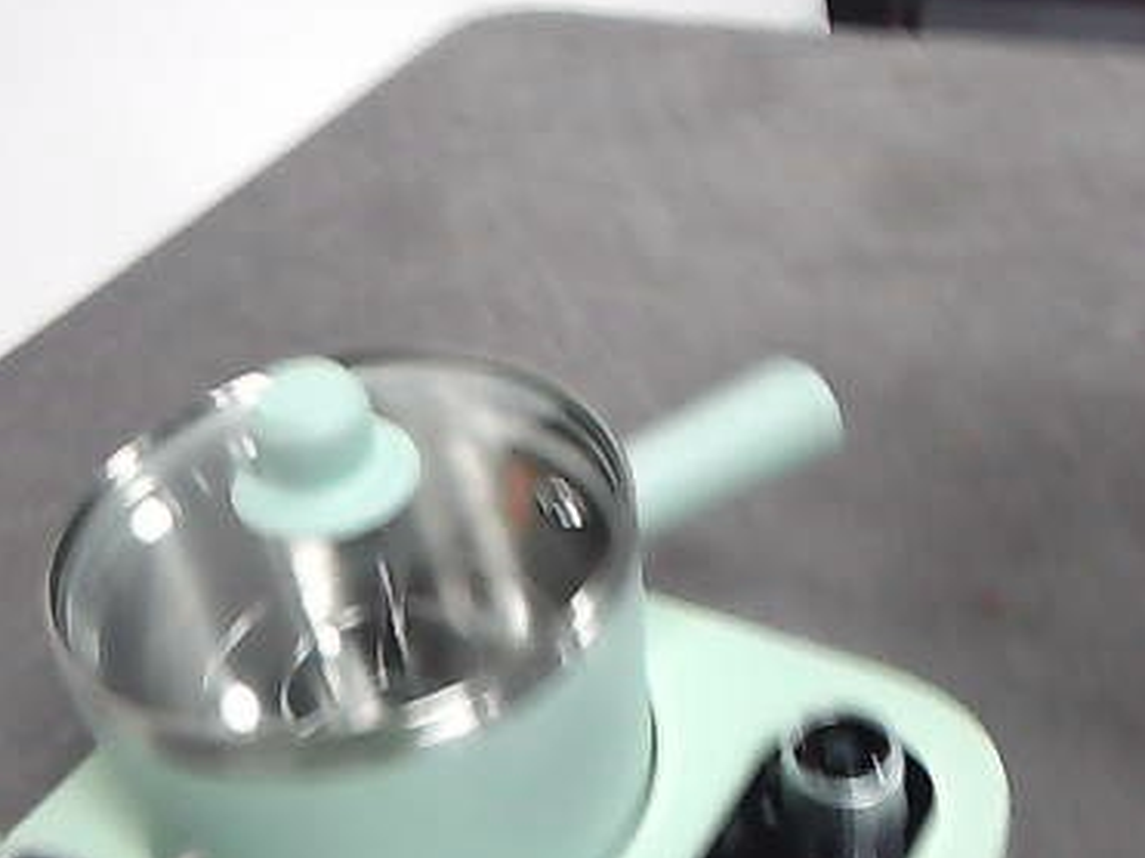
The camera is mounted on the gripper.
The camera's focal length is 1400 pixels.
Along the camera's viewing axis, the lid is 37 cm out.
